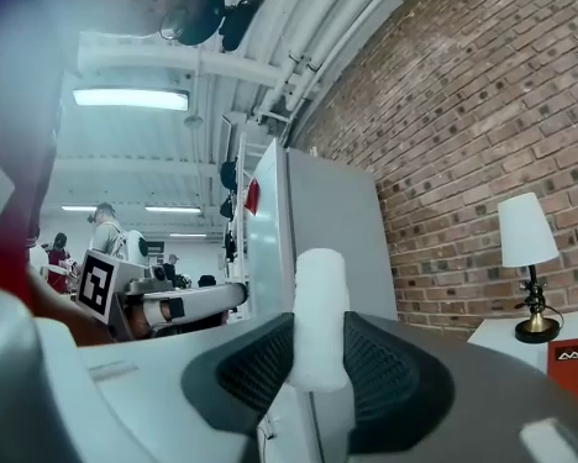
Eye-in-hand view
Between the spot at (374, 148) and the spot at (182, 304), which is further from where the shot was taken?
spot at (374, 148)
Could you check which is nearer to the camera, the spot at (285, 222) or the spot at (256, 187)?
spot at (285, 222)
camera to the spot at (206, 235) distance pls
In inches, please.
173.7
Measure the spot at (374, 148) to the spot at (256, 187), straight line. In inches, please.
27.4
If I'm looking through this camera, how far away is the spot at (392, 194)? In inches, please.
32.9
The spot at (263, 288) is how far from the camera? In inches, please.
29.0
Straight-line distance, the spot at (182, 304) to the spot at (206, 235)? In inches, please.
182.2
